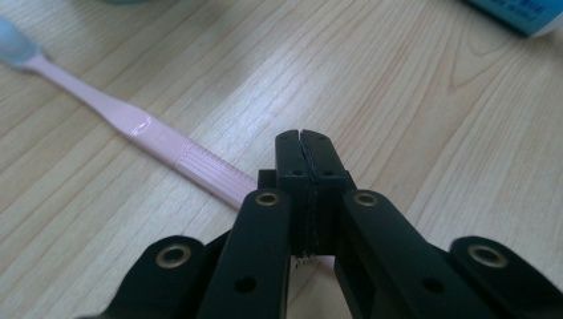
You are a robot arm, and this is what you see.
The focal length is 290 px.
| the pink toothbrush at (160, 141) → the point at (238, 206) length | 4.1 centimetres. |
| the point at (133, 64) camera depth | 12.5 centimetres. |
